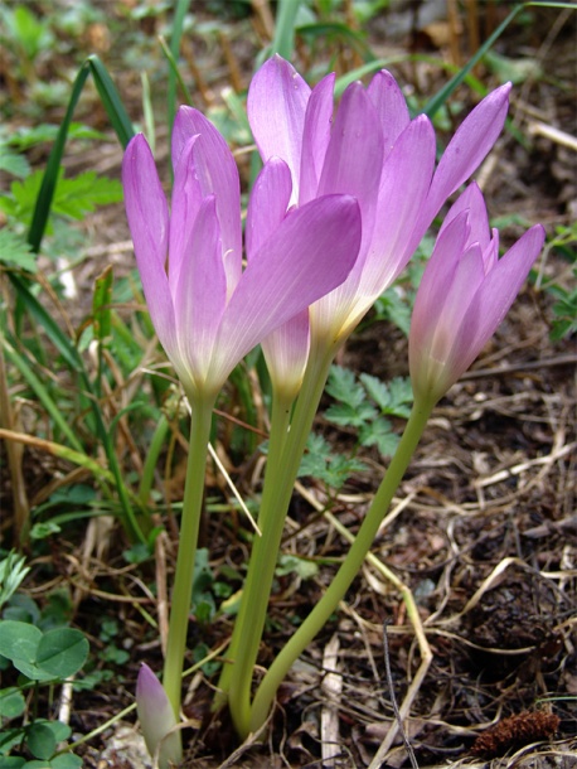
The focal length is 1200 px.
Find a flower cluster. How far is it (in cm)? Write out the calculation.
Pixel: (304, 303)
Endpoints: (178, 757), (374, 76)
Size in pixels = sqrt((374 - 178)**2 + (757 - 76)**2) = 709 px
Actual size ~ 17.7 cm
Depth = focal length * actual size / size in pixels = 1200 * 17.7 / 709 = 30.0 cm
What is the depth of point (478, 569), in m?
0.43
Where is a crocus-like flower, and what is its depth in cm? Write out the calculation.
Pixel: (213, 254)
Endpoints: (140, 135), (268, 332)
Size in pixels = sqrt((268 - 140)**2 + (332 - 135)**2) = 235 px
Actual size ~ 5.8 cm
Depth = focal length * actual size / size in pixels = 1200 * 5.8 / 235 = 29.6 cm
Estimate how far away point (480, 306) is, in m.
0.30
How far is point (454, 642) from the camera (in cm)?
40.6
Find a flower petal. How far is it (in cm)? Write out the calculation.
Pixel: (150, 235)
Endpoints: (135, 136), (168, 353)
Size in pixels = sqrt((168 - 135)**2 + (353 - 136)**2) = 219 px
Actual size ~ 5.4 cm
Depth = focal length * actual size / size in pixels = 1200 * 5.4 / 219 = 29.6 cm
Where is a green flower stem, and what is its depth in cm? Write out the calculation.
Pixel: (270, 532)
Endpoints: (239, 733), (311, 351)
Size in pixels = sqrt((311 - 239)**2 + (733 - 351)**2) = 389 px
Actual size ~ 10.6 cm
Depth = focal length * actual size / size in pixels = 1200 * 10.6 / 389 = 32.7 cm
